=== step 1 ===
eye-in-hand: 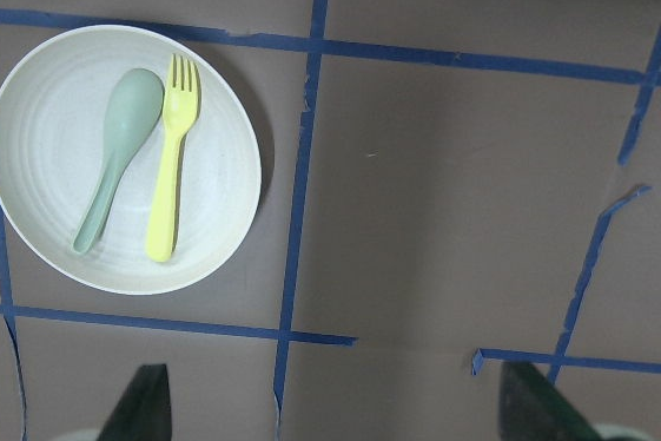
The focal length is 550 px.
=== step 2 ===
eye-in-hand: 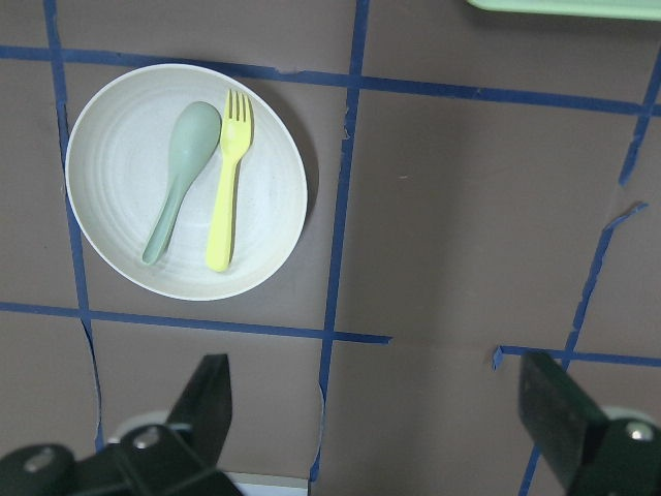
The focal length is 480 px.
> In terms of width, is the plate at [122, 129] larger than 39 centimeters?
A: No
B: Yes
A
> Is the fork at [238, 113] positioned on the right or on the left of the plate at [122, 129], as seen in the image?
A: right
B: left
A
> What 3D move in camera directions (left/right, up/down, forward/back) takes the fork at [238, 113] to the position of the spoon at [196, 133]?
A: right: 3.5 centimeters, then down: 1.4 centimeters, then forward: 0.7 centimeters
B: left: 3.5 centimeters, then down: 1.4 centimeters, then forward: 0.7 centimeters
B
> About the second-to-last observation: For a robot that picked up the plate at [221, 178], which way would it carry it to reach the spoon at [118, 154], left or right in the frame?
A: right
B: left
B
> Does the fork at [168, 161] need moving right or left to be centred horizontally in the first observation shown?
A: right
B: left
A
